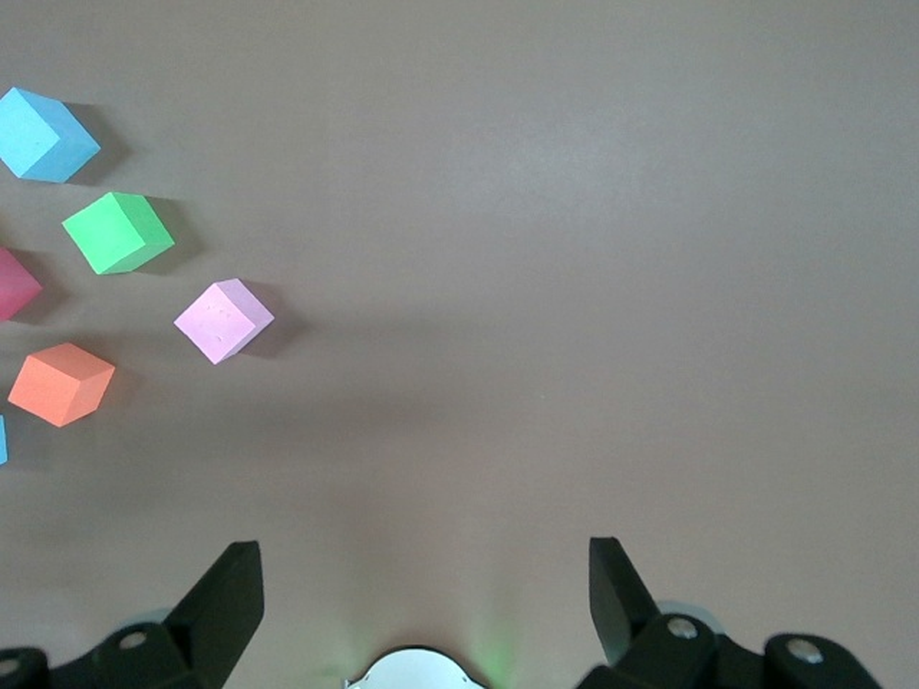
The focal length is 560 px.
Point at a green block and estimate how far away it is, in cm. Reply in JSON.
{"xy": [119, 233], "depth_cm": 54.7}
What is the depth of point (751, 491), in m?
0.661
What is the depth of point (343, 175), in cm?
59.2
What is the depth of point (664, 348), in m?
0.627
